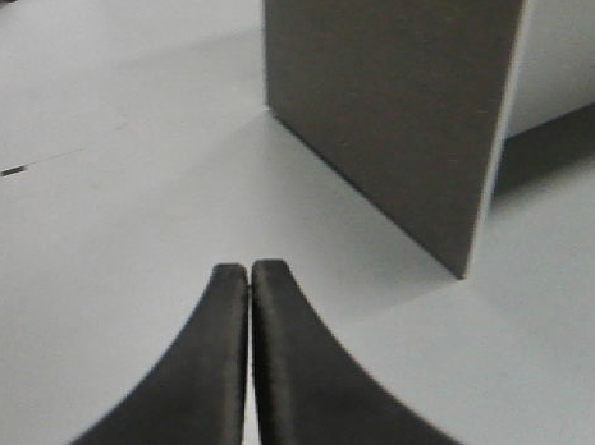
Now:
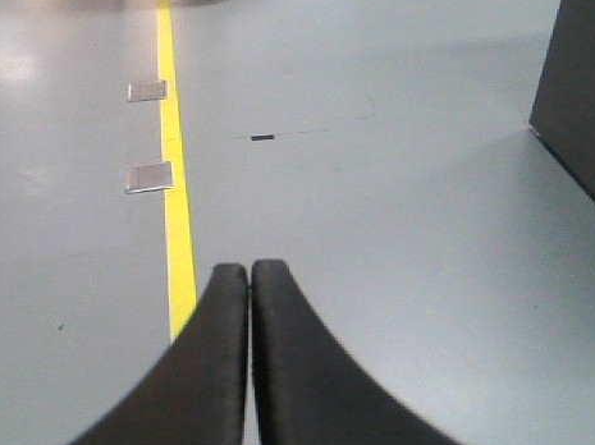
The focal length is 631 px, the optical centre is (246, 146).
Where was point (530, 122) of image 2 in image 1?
[267, 103]
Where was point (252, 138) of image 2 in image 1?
[2, 174]
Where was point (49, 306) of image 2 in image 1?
out of view
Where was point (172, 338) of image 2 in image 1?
out of view
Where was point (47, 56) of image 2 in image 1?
out of view
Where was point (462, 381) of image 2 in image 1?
hidden
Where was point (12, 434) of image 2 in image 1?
out of view
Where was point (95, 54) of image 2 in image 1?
out of view
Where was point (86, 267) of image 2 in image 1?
out of view
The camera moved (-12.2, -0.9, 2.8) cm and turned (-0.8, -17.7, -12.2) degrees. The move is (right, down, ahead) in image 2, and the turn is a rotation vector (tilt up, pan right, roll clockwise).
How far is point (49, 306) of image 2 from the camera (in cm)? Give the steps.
Match in image 1: out of view, so can't triangulate
Depth by eye ≈ 127.1 cm
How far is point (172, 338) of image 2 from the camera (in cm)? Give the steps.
Match in image 1: out of view, so can't triangulate
Depth by eye ≈ 119.3 cm
